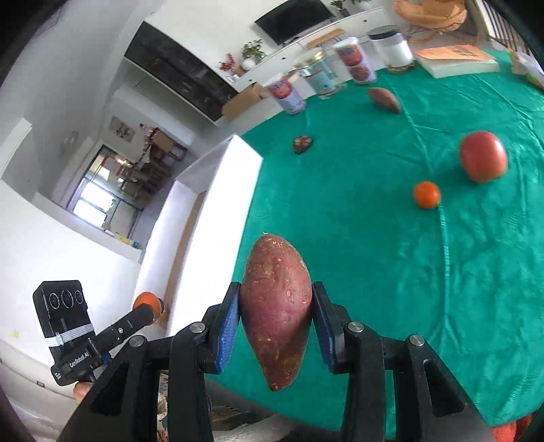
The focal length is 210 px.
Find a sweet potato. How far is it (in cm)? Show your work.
Location: (276, 286)
Edge pixels: (240, 311), (310, 313)
Size in the image = √((310 − 240)² + (313 − 311)²) = 70 px
True size ≈ 3.3 cm
Depth = focal length × true size / size in the image = 210 × 3.3 / 70 = 9.9 cm
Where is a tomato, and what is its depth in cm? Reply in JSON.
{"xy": [425, 192], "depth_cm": 19.7}
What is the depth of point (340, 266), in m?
0.26
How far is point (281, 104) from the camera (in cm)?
49.5
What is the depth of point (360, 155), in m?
0.31
